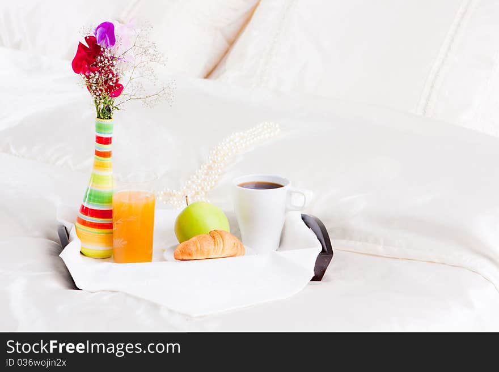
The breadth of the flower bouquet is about 10 centimeters.
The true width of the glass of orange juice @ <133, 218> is 6 centimeters.
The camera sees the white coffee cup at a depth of 139 centimeters.
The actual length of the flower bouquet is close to 32 centimeters.
